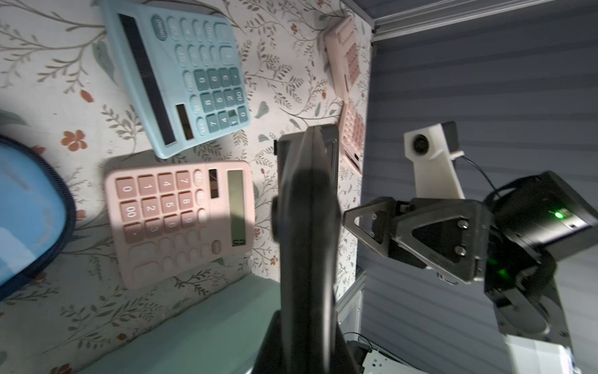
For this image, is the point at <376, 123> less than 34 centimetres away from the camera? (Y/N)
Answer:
N
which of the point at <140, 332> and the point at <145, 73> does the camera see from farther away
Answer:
the point at <140, 332>
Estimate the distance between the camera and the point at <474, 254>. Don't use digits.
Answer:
seventeen centimetres
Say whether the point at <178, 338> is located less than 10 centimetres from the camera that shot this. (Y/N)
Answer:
N
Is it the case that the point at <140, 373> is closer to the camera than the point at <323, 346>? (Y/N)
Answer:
N
